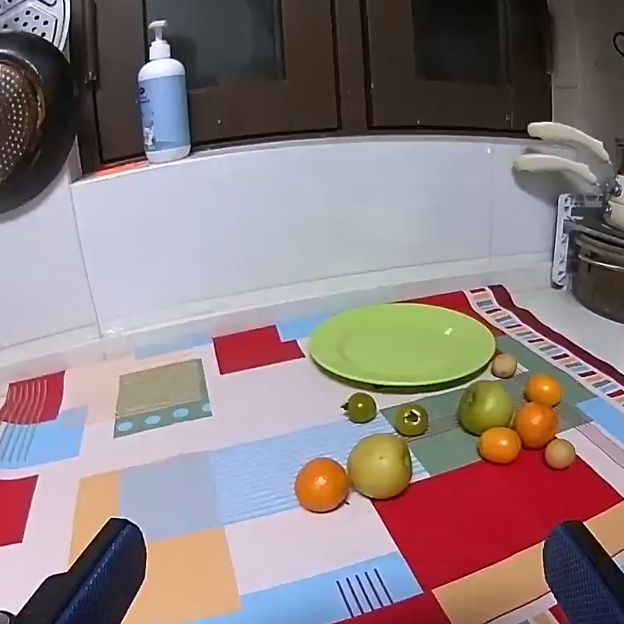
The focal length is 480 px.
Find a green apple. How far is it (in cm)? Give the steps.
Pixel: (487, 402)
Edges: (457, 415), (510, 397)
Span in the image = sqrt((510 - 457)^2 + (415 - 397)^2) = 56 px
Actual span ≈ 5.0 cm
Distance from the camera = focal length * actual span / span in the image = 480 * 5.0 / 56 = 42.9 cm
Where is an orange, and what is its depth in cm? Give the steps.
Pixel: (321, 484)
Edges: (321, 457), (321, 512)
Span in the image = 512 - 457 = 55 px
Actual span ≈ 4.0 cm
Distance from the camera = focal length * actual span / span in the image = 480 * 4.0 / 55 = 34.9 cm
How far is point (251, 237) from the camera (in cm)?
59.5
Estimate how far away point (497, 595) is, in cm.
27.7
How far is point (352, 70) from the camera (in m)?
0.585
